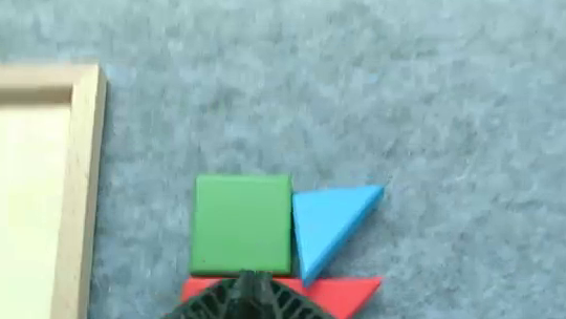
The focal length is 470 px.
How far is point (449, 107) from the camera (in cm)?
18.5
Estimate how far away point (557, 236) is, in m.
0.17
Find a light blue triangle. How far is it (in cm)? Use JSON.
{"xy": [329, 215], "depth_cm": 16.4}
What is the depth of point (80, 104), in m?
0.18
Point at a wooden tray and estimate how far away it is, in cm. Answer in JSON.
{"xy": [19, 127], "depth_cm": 18.1}
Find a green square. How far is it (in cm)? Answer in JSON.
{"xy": [241, 211], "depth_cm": 16.7}
